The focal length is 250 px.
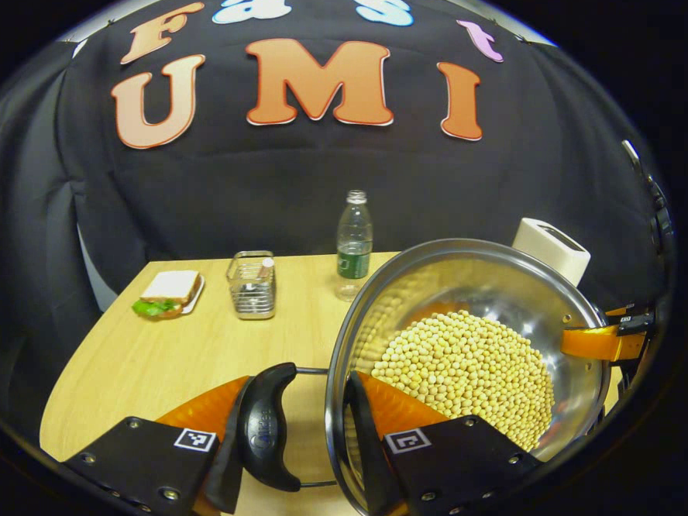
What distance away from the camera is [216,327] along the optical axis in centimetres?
38.6

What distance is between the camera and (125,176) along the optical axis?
48.3 centimetres

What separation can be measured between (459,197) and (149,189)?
923 mm

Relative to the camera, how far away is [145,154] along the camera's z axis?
467mm

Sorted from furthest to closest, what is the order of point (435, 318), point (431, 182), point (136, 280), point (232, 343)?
point (431, 182) > point (136, 280) > point (232, 343) > point (435, 318)

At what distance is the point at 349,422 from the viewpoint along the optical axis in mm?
92

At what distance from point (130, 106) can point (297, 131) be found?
505 mm

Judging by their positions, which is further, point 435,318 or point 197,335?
point 197,335

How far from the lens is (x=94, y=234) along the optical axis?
0.49m

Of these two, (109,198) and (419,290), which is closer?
(419,290)

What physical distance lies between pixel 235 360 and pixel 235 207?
0.47 meters

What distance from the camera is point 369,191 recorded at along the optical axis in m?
0.64

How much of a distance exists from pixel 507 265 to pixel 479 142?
1.886 feet

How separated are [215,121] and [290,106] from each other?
19.2 cm

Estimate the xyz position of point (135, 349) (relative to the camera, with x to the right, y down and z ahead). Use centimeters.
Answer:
(-35.8, 18.8, 29.4)

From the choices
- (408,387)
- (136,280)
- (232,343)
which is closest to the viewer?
(408,387)

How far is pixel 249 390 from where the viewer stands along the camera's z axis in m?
0.10

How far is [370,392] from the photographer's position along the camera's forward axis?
10.9cm

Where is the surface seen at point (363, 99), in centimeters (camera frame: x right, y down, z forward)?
(6.9, -43.3, 48.7)

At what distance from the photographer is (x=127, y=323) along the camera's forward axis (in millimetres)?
342

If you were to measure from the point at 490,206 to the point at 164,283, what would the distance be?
95.1 cm

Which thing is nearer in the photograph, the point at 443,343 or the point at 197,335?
the point at 443,343

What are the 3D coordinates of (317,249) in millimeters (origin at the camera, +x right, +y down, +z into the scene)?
(-78, -30, 731)
